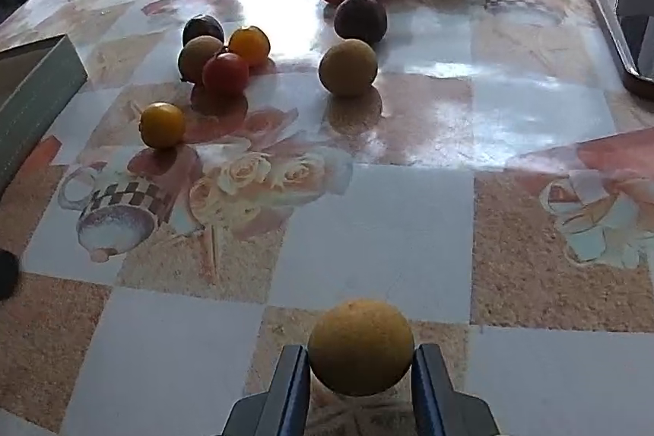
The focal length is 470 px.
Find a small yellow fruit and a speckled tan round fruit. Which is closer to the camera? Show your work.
Small yellow fruit: pixel (164, 122), depth ≈ 19.5 cm
Speckled tan round fruit: pixel (363, 342), depth ≈ 11.1 cm
Compare the depths: 11.1 < 19.5
Answer: speckled tan round fruit
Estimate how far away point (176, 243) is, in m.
0.17
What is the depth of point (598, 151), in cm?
17.6
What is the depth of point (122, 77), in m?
0.25
